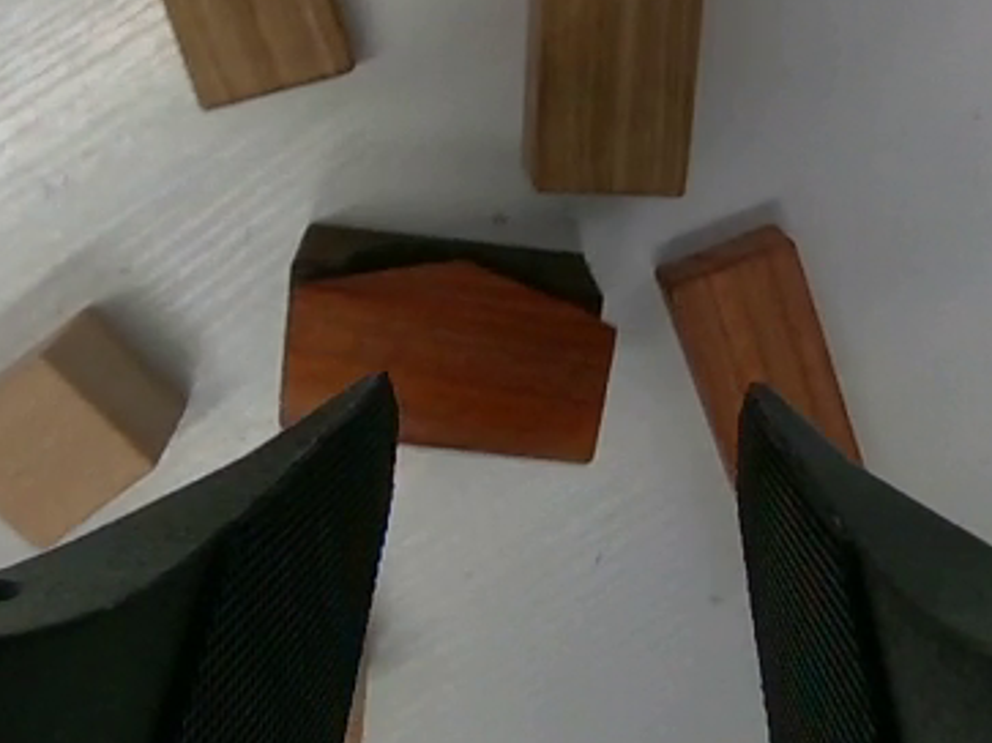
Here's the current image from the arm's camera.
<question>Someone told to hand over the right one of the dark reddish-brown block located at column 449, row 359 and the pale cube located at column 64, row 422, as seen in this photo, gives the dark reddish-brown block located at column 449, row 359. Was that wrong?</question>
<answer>no</answer>
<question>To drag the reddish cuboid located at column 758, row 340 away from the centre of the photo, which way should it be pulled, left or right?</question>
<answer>right</answer>
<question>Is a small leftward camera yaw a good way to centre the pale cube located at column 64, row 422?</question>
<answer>yes</answer>
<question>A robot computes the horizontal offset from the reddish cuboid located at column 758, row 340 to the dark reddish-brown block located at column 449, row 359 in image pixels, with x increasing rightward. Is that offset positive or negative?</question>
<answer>negative</answer>
